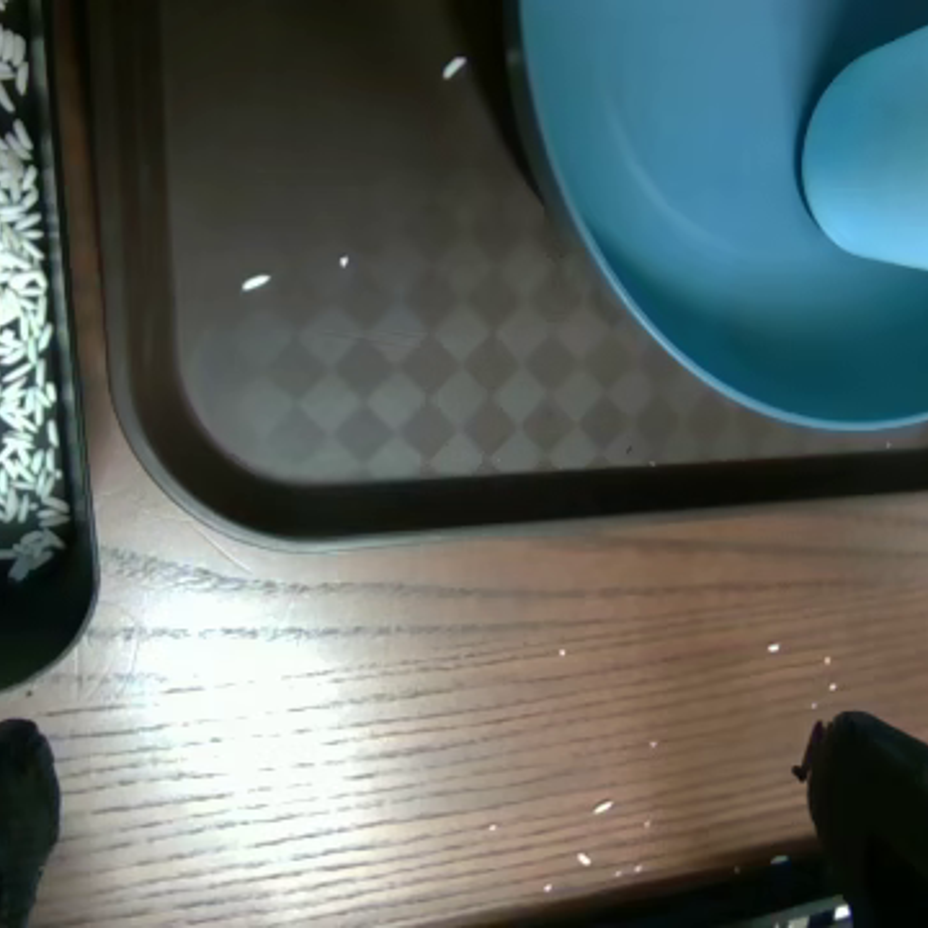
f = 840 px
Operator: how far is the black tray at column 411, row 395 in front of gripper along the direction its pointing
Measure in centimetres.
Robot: The black tray at column 411, row 395: 13.8 cm.
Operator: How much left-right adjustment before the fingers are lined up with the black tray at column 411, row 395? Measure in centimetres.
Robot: Probably 0.4 cm left.
